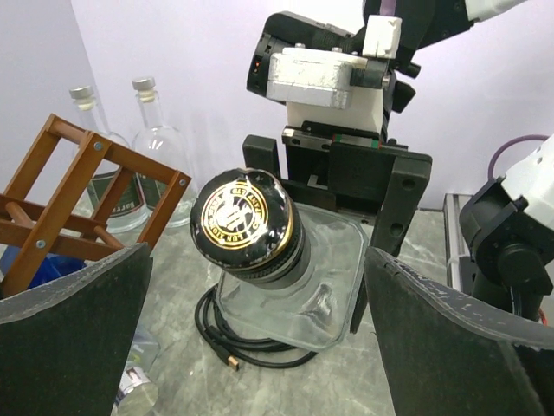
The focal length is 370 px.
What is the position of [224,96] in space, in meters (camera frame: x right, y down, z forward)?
(-0.100, -0.212, 0.711)

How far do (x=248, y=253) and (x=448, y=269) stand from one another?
469 mm

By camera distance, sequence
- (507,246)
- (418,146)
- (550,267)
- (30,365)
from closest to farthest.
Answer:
(30,365) → (507,246) → (550,267) → (418,146)

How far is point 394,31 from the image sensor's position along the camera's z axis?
0.186m

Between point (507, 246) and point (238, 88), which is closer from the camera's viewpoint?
point (507, 246)

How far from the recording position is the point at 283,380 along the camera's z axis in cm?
37.0

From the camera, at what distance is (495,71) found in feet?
1.812

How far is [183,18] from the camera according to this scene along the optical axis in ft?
2.168

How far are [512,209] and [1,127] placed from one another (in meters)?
0.740

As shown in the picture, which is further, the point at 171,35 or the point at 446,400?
the point at 171,35

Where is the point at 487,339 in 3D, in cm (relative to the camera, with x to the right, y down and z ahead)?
(3.7, 2.3, 6.5)

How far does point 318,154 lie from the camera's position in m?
0.252

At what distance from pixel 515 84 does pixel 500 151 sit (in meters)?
0.106

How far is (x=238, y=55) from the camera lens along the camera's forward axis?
66.3 cm

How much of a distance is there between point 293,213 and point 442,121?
1.933ft

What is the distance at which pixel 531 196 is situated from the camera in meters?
0.318

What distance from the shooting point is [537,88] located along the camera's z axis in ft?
1.795
